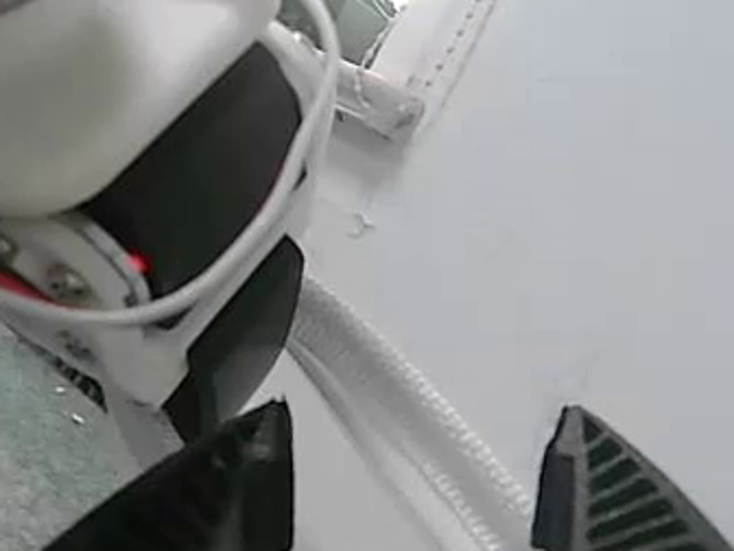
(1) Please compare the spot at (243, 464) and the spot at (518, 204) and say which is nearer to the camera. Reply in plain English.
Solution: The closer one is the spot at (243, 464).
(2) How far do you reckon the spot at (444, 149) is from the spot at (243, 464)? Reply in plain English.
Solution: Just about 0.484 metres.
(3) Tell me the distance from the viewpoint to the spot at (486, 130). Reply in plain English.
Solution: 0.571 metres or so.
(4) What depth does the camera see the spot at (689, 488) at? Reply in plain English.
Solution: 0.451 metres from the camera.
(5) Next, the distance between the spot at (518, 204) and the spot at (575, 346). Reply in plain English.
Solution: My estimate is 0.089 metres.
